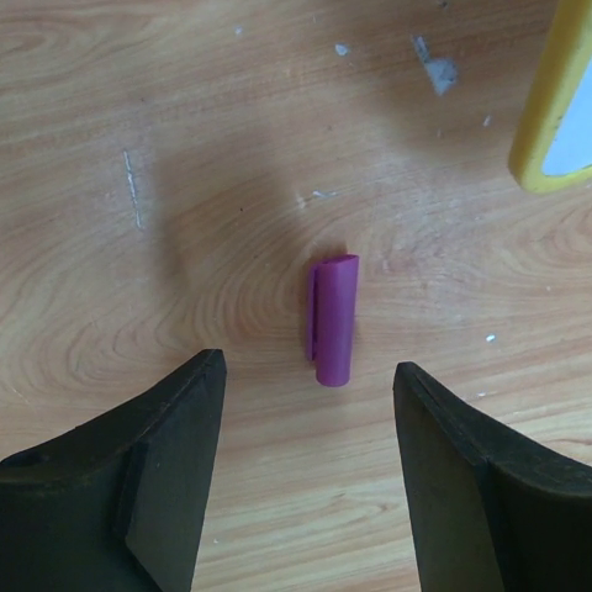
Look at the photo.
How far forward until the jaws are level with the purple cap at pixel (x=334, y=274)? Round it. ~1 inch
